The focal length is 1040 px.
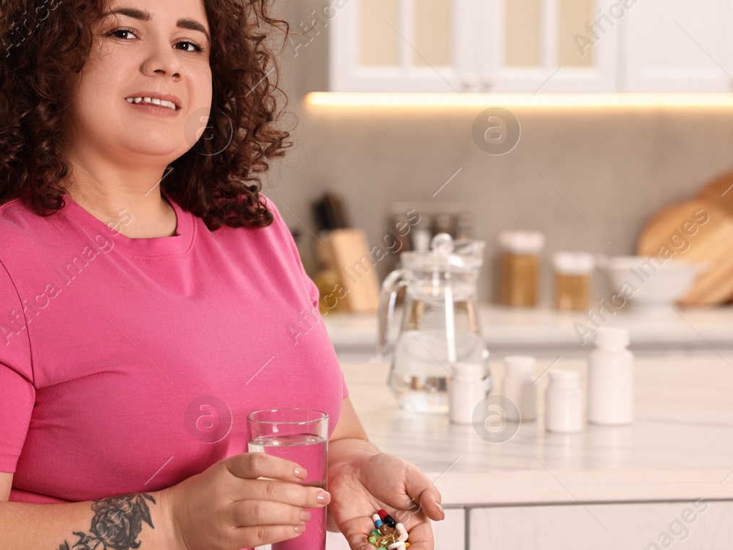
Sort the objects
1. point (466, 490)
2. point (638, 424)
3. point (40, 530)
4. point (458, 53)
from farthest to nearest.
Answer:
point (458, 53), point (638, 424), point (466, 490), point (40, 530)

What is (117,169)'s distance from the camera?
1071 mm

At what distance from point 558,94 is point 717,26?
503 millimetres

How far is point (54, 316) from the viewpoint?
93cm

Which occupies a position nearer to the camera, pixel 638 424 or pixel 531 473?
pixel 531 473

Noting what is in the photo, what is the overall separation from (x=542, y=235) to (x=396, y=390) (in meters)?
2.01

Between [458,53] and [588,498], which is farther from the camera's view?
[458,53]

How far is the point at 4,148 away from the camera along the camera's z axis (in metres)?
1.03

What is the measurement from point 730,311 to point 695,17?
0.92 m

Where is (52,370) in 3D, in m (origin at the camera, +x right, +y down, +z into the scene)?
(-0.28, 0.09, 0.93)

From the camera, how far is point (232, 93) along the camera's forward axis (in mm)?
1246

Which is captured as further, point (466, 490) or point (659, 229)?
point (659, 229)

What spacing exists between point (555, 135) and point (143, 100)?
256 centimetres

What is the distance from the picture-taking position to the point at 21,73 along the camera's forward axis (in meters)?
1.06

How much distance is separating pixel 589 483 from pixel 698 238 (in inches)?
93.0

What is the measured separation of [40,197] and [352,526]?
0.46 metres

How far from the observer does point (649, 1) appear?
3026mm

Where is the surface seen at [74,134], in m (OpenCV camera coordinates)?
(-0.30, -0.14, 1.06)

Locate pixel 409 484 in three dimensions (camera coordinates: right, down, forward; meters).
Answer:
(0.04, 0.21, 1.06)

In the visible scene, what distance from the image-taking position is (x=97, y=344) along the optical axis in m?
0.95

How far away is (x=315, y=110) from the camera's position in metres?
3.33

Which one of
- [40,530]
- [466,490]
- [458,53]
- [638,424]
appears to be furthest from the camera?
[458,53]

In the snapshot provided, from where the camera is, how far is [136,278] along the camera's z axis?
1006 mm
